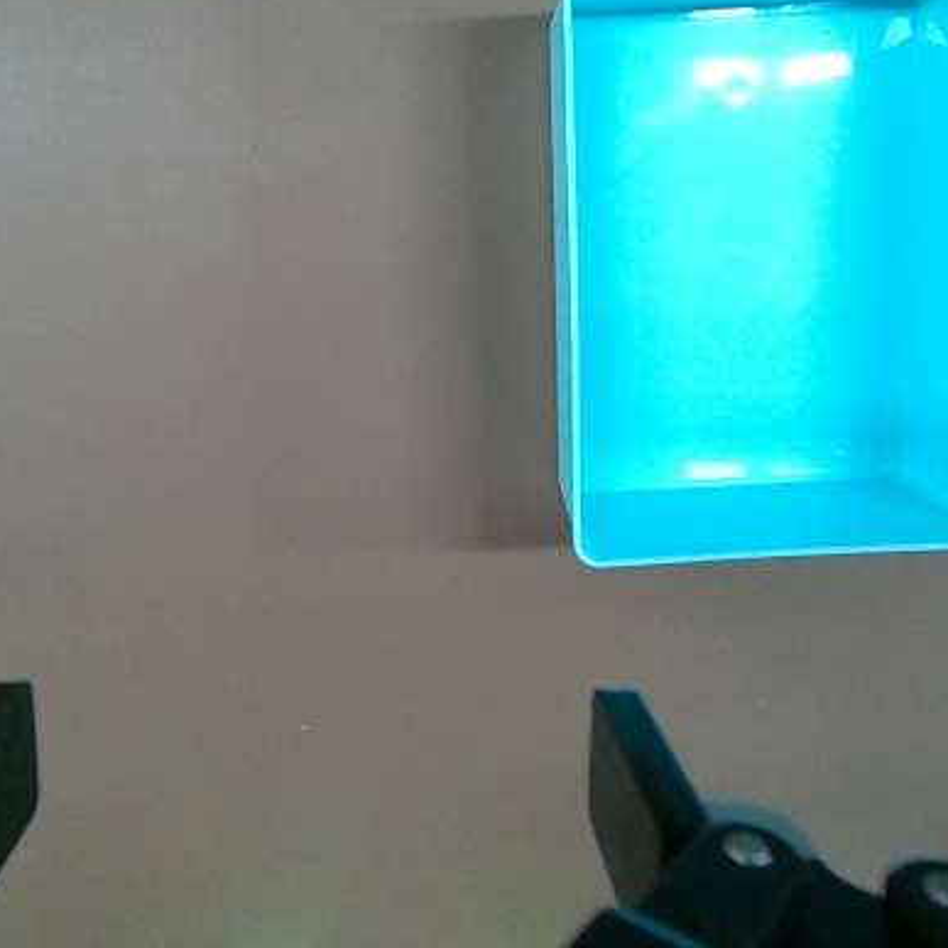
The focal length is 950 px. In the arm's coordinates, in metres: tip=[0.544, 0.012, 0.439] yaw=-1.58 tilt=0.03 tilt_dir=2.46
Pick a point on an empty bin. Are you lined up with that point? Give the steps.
Empty bin: pixel (797, 537)
Where the gripper would land: (376, 358)
Gap right in the picture ≈ 0.238 m
Gap up in the picture ≈ -0.093 m
Picture right, in the arm's axes = (cos(yaw), sin(yaw)) = (cos(-1.58), sin(-1.58)) = (-0.009, -1.000)
Picture up, in the arm's axes = (-sin(yaw), cos(yaw)) = (1.000, -0.009)
Move = gap right · picture right + gap up · picture up = 0.238 · (-0.009, -1.000) + (-0.093) · (1.000, -0.009) = (-0.095, -0.237) m
Goal = tip + move = (0.544, 0.012) + (-0.095, -0.237) = (0.449, -0.225) m
Length of the move = √((-0.095)² + (-0.237)²) = 0.255 m
Lined up (within 0.02 m)? 0.255 ≥ 0.02, so no
